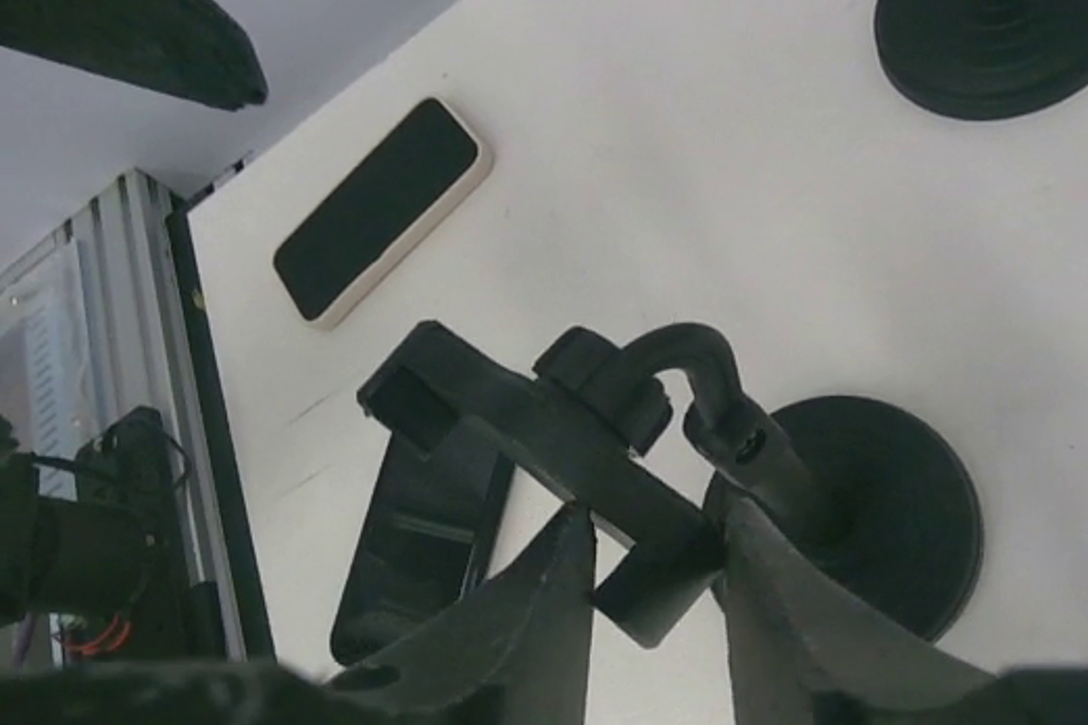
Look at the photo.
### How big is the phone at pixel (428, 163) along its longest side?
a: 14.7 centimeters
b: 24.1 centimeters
a

